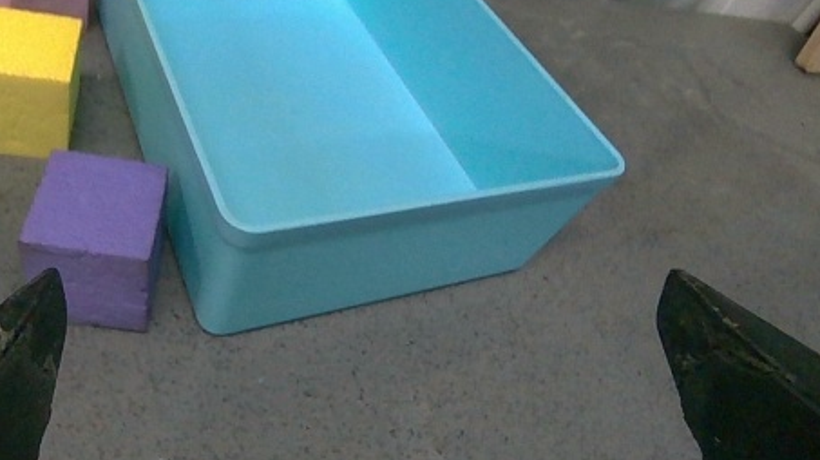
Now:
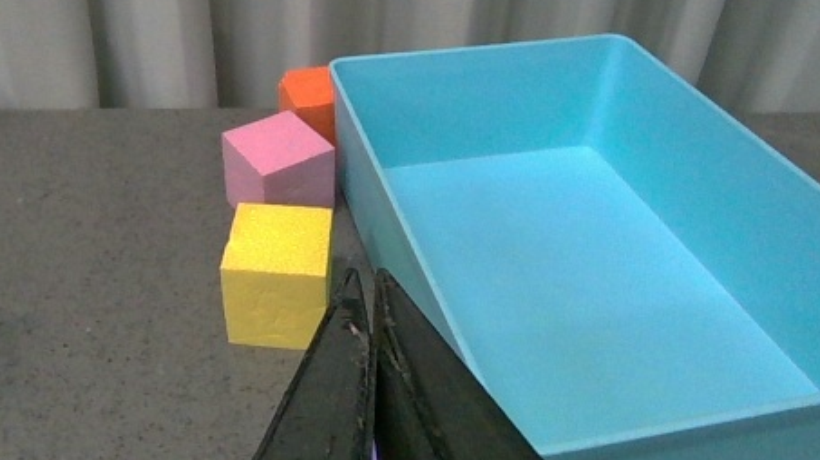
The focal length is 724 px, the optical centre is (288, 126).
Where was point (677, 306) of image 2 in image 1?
[392, 137]
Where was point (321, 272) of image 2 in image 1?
[65, 78]
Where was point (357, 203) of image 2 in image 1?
[111, 22]
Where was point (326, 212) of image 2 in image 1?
[76, 22]
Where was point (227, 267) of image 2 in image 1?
out of view
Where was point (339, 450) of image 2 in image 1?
on the gripper
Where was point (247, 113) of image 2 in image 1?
out of view
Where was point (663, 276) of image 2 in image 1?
[384, 111]
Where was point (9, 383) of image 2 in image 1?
out of view
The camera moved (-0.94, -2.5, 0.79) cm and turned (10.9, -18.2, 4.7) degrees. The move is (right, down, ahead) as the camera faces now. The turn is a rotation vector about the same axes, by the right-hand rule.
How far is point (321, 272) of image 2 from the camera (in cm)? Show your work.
Same point in image 1: (65, 78)
Lens distortion: small
Without the rotation = (65, 78) rotated by (-10.9, 18.2, -4.7) degrees = (304, 225)
Disparity in y = 225 - 272 = -47 px
Pixels from centre = 225 - 126 = 99 px
Depth = (focal length * move down - pixels from centre * move ahead) / disparity = (724 * (-2.5) - 99 * 0.79) / (-47) = (-1810 - 78.21) / (-47) = -1888.21 / (-47) = 40.2 cm
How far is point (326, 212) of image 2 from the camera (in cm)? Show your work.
Same point in image 1: (76, 22)
Lens distortion: small
Without the rotation = (76, 22) rotated by (-10.9, 18.2, -4.7) degrees = (311, 170)
Disparity in y = 170 - 212 = -42 px
Pixels from centre = 170 - 126 = 44 px
Depth = (focal length * move down - pixels from centre * move ahead) / disparity = (724 * (-2.5) - 44 * 0.79) / (-42) = (-1810 - 34.76) / (-42) = -1844.76 / (-42) = 43.9 cm
